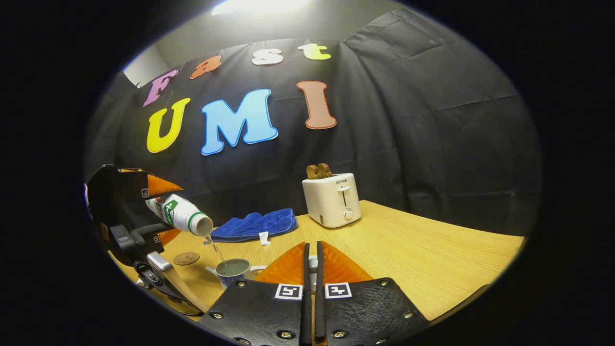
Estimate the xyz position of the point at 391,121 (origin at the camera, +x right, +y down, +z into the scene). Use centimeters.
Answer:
(40.2, -30.3, 62.7)

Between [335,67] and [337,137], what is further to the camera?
[335,67]

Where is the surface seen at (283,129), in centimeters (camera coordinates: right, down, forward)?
(-11.7, -25.6, 69.7)

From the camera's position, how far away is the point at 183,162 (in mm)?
603

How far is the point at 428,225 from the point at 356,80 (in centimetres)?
96.8

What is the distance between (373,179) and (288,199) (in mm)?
426

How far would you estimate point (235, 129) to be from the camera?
0.655 m

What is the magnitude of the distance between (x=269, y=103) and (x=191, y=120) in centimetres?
46.3

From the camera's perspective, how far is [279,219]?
20.13 inches

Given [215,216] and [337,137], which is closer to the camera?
[215,216]

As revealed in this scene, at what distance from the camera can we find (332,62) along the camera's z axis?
2.760 feet

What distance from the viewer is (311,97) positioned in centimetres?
75.3

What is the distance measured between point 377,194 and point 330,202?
396mm

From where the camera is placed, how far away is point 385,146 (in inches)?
26.27

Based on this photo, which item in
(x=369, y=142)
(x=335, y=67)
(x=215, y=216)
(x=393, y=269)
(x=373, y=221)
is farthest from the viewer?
(x=335, y=67)

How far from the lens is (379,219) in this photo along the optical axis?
1.347 ft

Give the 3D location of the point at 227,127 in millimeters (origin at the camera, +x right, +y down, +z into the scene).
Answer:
(-400, -279, 650)

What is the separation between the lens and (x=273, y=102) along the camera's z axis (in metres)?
0.704

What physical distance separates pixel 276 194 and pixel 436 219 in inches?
27.74

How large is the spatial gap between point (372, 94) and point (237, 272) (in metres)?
0.978

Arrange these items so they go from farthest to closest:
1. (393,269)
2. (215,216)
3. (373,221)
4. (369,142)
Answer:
(369,142)
(215,216)
(373,221)
(393,269)

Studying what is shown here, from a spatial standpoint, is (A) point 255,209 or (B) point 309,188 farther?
(A) point 255,209

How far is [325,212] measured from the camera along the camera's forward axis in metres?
0.434
